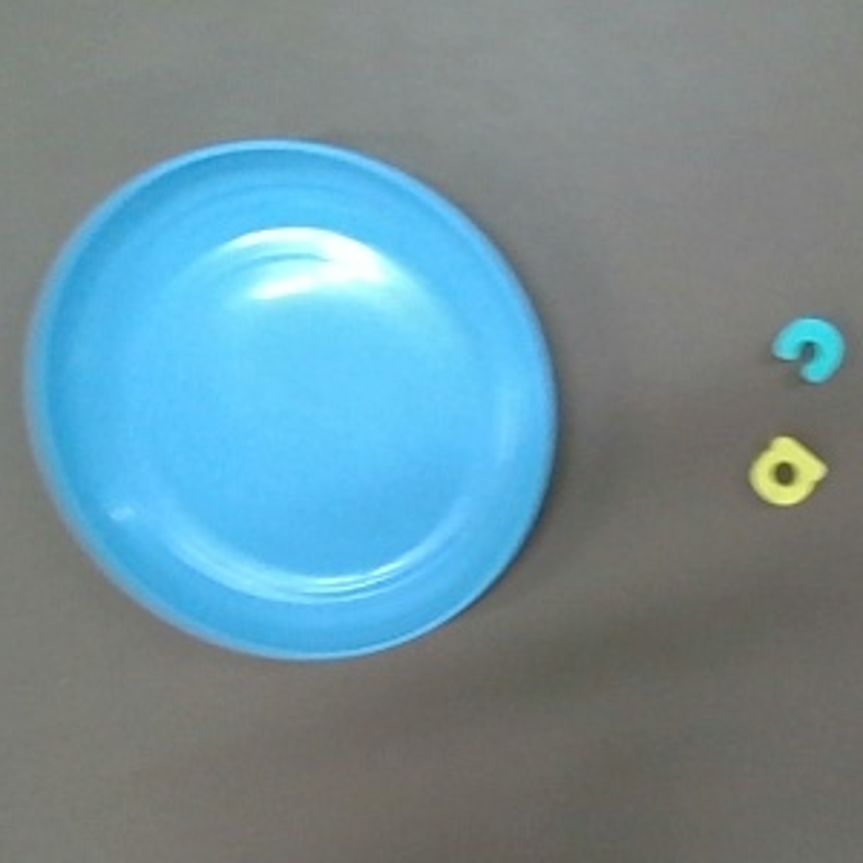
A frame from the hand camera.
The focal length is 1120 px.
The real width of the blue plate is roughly 20 cm.
